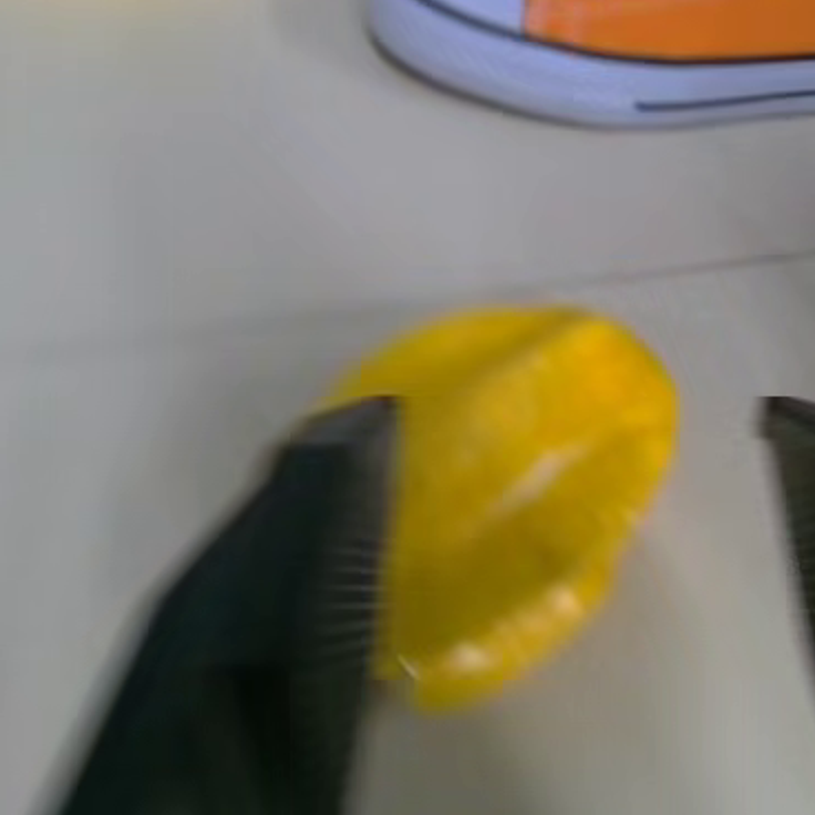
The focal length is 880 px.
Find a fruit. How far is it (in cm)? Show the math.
Position in the image: (517, 481)
Endpoints: (480, 311), (549, 657)
Size in pixels = √((549 - 480)² + (657 - 311)²) = 353 px
Actual size ≈ 6.9 cm
Depth = focal length × actual size / size in pixels = 880 × 6.9 / 353 = 17.2 cm
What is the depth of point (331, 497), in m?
0.076
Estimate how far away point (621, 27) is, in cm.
31.6
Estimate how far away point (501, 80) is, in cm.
32.0
